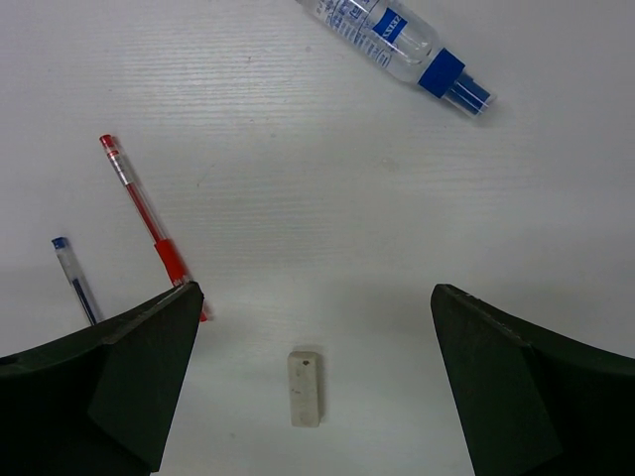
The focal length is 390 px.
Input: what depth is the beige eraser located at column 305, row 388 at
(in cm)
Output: 27.3
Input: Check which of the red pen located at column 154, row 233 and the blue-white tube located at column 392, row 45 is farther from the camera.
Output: red pen
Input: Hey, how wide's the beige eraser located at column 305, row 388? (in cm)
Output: 2.1
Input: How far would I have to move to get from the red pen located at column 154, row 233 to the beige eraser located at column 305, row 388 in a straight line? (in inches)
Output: 6.0
